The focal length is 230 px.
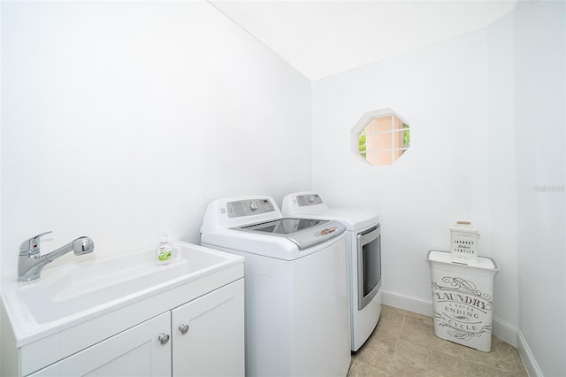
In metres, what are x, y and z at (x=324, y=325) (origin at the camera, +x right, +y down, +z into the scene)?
(0.22, 0.73, 1.22)

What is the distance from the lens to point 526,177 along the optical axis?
1.62 m

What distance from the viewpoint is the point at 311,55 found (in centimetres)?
233

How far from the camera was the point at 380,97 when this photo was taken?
2.43 meters

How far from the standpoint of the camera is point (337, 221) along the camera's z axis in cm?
162

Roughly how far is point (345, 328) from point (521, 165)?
175cm

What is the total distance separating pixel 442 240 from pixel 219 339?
209cm

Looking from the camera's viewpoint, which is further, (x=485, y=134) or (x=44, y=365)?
(x=485, y=134)

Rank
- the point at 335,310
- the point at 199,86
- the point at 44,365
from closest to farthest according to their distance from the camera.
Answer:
the point at 44,365
the point at 335,310
the point at 199,86

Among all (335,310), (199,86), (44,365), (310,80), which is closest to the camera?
(44,365)

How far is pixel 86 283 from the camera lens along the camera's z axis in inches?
39.9

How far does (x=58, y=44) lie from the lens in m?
1.02

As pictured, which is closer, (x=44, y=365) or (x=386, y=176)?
(x=44, y=365)

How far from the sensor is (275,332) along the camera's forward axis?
111cm

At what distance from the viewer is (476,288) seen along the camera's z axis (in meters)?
1.75

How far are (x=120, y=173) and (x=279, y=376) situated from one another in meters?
1.31

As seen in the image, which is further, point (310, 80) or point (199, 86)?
point (310, 80)

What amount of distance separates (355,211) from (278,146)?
990mm

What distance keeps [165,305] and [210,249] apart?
0.49 m

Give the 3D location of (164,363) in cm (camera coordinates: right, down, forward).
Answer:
(-43, 63, 82)

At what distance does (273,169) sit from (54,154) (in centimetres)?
156

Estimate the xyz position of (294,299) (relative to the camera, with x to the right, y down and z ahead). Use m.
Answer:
(0.05, 0.52, 1.06)

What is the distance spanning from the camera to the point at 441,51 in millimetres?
2121
